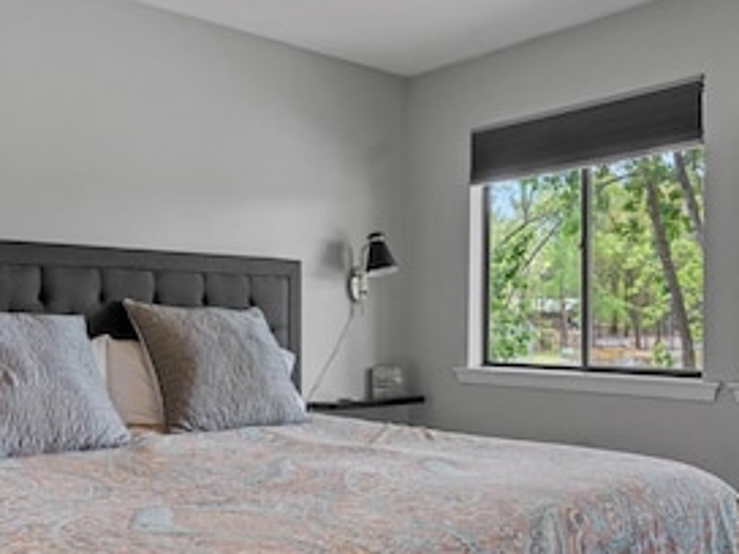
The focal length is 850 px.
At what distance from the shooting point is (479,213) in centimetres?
450

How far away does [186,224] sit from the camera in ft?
12.6

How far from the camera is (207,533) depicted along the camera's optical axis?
61.6 inches

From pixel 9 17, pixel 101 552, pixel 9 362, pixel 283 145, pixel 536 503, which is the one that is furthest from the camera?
pixel 283 145

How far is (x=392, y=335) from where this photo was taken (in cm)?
467

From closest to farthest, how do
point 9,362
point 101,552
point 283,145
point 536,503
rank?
point 101,552 → point 536,503 → point 9,362 → point 283,145

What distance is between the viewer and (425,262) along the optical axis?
4649 millimetres

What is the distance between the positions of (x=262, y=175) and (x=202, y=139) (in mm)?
351

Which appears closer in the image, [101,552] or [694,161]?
[101,552]

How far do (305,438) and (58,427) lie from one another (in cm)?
80

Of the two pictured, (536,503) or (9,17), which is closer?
(536,503)

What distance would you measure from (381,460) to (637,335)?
1.85 metres

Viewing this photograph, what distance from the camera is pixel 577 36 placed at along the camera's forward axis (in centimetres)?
399

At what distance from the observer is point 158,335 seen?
3.19 meters

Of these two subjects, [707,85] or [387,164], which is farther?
[387,164]

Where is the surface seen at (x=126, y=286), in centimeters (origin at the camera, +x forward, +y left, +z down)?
(349, 99, 5)

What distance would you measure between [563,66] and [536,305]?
1137 millimetres

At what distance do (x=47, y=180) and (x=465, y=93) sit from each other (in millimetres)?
2146

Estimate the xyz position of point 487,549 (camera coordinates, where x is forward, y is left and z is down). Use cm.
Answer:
(163, -23, 54)

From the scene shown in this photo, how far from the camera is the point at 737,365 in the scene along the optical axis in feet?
10.9

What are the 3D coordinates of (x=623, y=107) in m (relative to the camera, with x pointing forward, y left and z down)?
(3.85, -1.12, -0.73)

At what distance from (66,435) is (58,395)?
13 centimetres

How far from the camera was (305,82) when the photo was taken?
4.34 metres
